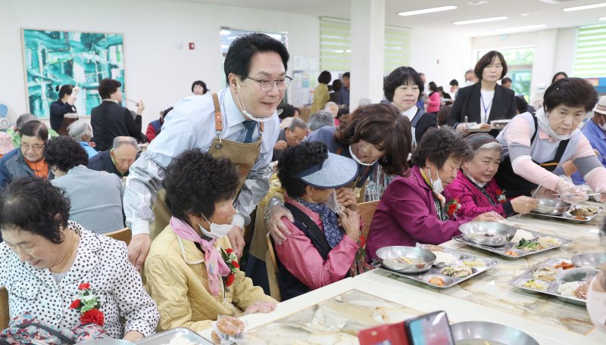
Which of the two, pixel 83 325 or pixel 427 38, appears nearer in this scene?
pixel 83 325

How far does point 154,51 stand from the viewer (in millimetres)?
7590

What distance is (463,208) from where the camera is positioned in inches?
104

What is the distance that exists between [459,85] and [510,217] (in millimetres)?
12562

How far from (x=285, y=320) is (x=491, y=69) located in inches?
136

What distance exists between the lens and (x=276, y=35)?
9.28 m

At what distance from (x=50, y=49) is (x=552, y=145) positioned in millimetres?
6483

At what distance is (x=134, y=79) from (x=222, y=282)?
255 inches

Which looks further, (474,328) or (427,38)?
(427,38)

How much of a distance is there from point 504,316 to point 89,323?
4.10 ft

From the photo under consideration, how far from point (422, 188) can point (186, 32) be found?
6.68m

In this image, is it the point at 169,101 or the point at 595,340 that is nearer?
the point at 595,340

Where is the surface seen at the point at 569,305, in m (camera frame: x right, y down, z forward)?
(0.84, 0.42, 1.46)

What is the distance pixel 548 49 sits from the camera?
13422 mm

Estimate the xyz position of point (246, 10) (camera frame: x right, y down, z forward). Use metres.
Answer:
(-1.05, -3.02, 8.66)

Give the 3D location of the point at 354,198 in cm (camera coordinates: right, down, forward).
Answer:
(24, 12, 218)

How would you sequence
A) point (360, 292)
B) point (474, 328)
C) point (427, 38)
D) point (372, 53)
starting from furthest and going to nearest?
point (427, 38)
point (372, 53)
point (360, 292)
point (474, 328)

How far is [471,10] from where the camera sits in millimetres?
9359

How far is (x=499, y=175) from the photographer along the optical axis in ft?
9.68

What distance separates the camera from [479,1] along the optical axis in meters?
8.20

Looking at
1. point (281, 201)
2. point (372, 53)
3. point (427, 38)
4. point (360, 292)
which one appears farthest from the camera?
point (427, 38)

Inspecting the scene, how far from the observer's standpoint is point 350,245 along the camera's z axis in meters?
1.97

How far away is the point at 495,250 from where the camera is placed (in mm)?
1929
